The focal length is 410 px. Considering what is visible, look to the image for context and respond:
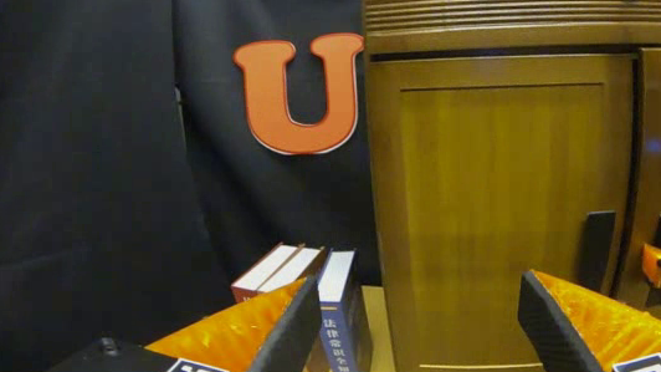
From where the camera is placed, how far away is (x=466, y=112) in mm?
358

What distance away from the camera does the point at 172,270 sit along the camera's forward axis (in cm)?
89.1

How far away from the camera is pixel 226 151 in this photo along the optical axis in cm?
96.2

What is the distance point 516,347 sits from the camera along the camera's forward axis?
45.6 centimetres

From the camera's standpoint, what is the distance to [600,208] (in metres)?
0.348

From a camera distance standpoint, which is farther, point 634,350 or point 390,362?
point 390,362

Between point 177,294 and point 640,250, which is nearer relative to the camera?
point 640,250

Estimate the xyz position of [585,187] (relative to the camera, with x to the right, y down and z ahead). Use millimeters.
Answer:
(256, 12, 346)

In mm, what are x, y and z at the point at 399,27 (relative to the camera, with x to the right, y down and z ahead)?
(62, -170, 346)

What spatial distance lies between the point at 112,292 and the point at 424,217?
721 millimetres

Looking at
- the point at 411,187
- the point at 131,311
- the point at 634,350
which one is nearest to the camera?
the point at 634,350

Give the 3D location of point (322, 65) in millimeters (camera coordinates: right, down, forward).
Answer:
(-24, -296, 837)

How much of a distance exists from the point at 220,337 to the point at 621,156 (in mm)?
393

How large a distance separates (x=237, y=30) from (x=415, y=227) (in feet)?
2.339

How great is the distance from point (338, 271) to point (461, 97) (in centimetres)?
32.7

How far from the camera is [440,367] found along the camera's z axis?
510 mm

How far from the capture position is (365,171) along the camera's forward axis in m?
0.886

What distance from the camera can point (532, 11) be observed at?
0.300 m

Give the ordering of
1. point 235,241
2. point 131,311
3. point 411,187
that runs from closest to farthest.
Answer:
point 411,187
point 131,311
point 235,241

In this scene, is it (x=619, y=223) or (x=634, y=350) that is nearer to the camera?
(x=634, y=350)

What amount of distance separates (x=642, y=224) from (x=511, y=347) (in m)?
0.255

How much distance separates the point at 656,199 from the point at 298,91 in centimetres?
74.1

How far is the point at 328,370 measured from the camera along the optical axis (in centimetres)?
64.1
